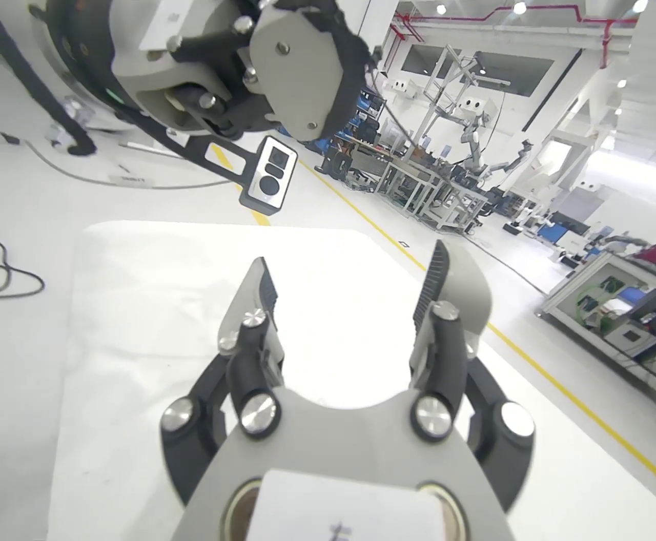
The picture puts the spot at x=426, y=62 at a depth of 5.69 m.
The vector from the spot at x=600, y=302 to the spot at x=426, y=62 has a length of 6.25 m.
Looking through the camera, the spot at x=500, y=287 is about 2.88 m away.
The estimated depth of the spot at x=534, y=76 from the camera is 4.82 m.
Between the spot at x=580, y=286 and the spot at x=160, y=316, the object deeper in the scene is the spot at x=580, y=286.
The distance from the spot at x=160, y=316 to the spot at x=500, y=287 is 3.41 m.
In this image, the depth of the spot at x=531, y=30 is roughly 4.50 m.
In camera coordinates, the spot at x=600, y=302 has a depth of 2.37 m.
